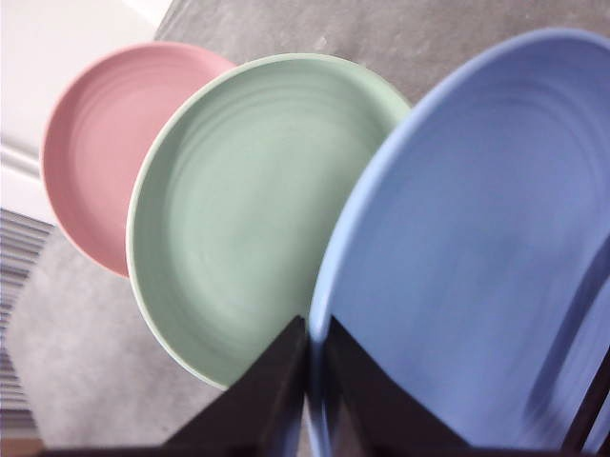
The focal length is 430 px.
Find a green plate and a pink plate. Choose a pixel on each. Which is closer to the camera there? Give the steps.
Green plate: at (249, 175), depth ≈ 24.9 cm
Pink plate: at (109, 116), depth ≈ 35.1 cm
Depths: 24.9 < 35.1
Closer to the camera: green plate
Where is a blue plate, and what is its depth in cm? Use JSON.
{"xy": [464, 271], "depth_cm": 15.8}
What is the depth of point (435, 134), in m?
0.129
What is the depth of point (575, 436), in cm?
18.9
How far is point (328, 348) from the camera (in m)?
0.102
